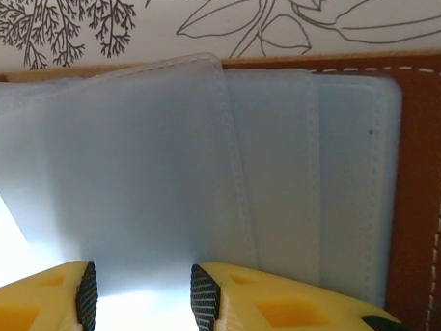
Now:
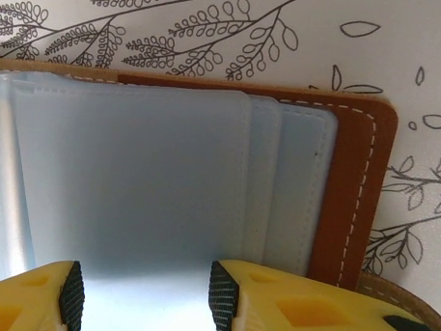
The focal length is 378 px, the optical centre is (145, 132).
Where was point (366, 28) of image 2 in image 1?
out of view
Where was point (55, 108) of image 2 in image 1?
[147, 223]
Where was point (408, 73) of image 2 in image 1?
out of view
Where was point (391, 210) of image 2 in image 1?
out of view
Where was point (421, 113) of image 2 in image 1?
out of view
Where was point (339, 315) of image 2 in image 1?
on the gripper
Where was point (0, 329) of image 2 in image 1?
on the gripper
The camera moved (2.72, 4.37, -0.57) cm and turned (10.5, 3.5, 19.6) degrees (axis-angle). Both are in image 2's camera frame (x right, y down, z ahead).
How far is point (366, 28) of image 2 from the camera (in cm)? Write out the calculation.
Match in image 1: out of view, so can't triangulate
Estimated depth ≈ 7.2 cm
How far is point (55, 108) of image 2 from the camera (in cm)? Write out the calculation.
Match in image 1: (147, 223)
Lens distortion: small
Corrected for the turn = (147, 223) rotated by (-10.5, -3.5, -19.6) degrees = (168, 297)
Parallax in y = 297 - 108 = 189 px
Pixels from centre = 297 - 132 = 165 px
Depth = (focal length * move down - pixels from centre * move ahead) / parallax = (378 * 4.37 - 165 * (-0.57)) / 189 = (1651.86 - (-94.05)) / 189 = 1745.91 / 189 = 9.2 cm
